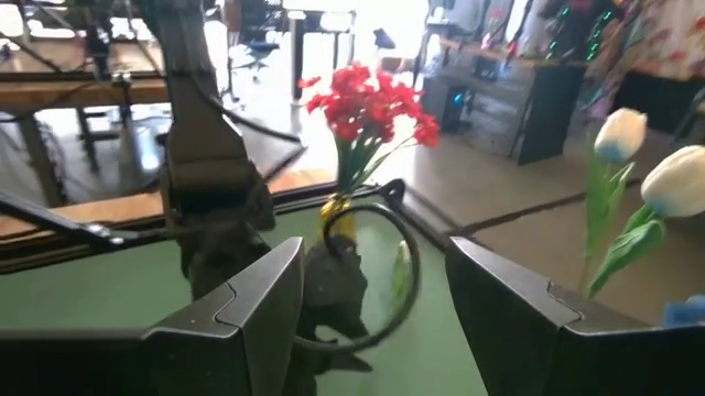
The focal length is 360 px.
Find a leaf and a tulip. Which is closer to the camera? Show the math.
Leaf: pixel (635, 242), depth ≈ 23.8 cm
Tulip: pixel (674, 183), depth ≈ 20.8 cm
Comparison: 20.8 < 23.8
Closer to the camera: tulip
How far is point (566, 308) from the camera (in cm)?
6.4
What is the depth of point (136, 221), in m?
0.610
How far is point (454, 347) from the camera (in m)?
0.463
